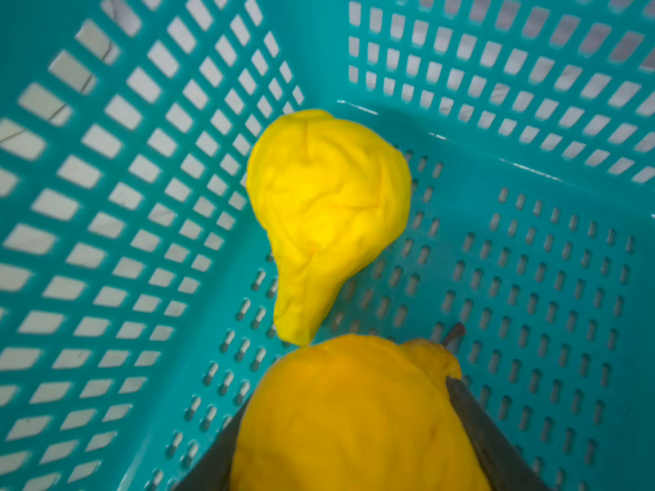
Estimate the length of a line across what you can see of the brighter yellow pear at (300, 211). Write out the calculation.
True span ≈ 5.4 cm
Endpoints: (248, 167), (366, 266)
Span in the image = √((366 − 248)² + (266 − 167)²) = 154 px
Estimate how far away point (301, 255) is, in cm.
9.4
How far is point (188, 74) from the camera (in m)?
0.099
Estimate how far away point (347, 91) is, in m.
0.162
